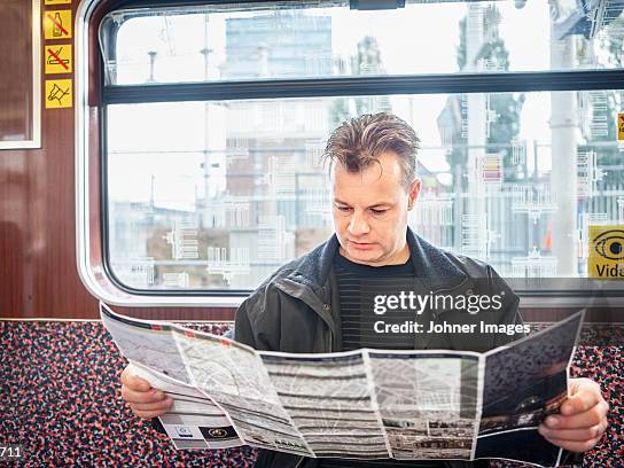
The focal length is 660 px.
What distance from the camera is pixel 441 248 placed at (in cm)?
219

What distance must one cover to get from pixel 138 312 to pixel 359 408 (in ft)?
3.53

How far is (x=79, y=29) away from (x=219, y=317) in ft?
3.98

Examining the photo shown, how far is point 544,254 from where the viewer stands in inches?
87.5

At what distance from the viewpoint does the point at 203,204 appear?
8.05ft

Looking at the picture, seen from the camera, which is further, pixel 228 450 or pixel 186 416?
pixel 228 450

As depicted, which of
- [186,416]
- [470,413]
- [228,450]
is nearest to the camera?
[470,413]

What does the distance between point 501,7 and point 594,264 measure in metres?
0.93

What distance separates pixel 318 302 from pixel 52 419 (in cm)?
123

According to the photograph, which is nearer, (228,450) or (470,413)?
(470,413)

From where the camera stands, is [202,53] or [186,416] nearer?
[186,416]

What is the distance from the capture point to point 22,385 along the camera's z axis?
2.49 metres

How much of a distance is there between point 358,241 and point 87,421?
50.5 inches

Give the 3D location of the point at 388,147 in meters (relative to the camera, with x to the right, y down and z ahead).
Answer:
(0.24, -0.27, 2.04)

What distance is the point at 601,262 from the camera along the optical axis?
216 cm

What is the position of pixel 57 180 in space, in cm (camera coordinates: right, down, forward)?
(-98, -21, 250)

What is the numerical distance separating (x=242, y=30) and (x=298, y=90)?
0.32 metres

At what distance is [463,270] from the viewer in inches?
80.5

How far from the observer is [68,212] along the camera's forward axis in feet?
8.20

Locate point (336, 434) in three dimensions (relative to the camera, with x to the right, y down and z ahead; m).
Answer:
(0.07, 0.54, 1.76)

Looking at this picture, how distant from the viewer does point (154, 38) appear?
97.9 inches

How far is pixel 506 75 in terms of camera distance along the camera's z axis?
2.26 m

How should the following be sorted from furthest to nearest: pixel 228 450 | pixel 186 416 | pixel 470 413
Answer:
1. pixel 228 450
2. pixel 186 416
3. pixel 470 413
